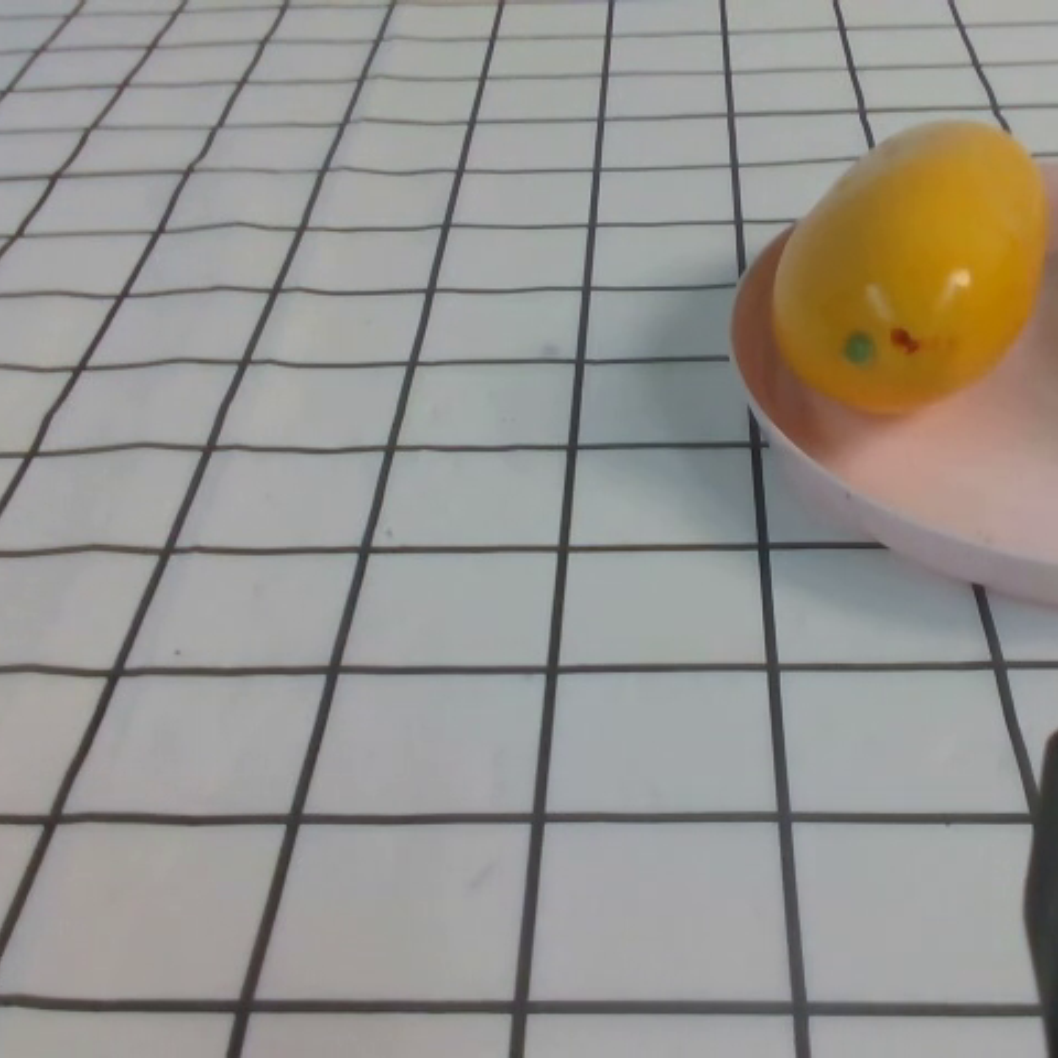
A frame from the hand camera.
Question: What's the fruit near (911, 270)'s width, in cm? Reply in plain English.
Answer: The fruit near (911, 270) has a width of 5.7 centimeters.

